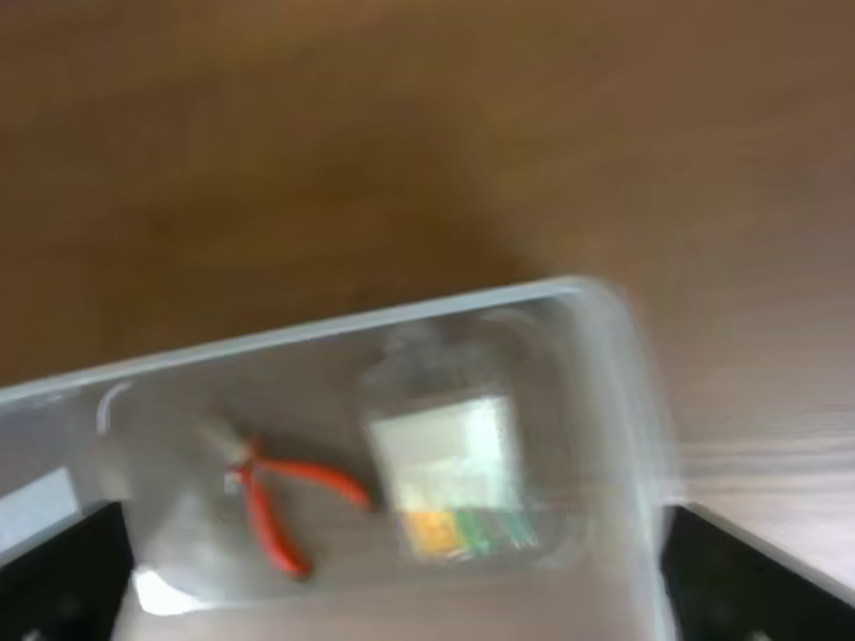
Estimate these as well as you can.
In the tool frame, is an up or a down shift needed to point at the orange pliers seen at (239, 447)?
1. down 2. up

1

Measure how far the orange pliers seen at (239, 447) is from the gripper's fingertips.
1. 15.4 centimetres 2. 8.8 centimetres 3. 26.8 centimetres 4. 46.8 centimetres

3

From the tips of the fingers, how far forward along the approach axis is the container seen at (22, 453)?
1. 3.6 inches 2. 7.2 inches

2

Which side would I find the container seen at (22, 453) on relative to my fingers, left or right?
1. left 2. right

1

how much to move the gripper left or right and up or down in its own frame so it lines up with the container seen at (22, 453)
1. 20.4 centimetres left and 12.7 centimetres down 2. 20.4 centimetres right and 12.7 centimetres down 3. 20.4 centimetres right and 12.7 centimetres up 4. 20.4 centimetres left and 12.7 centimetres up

1

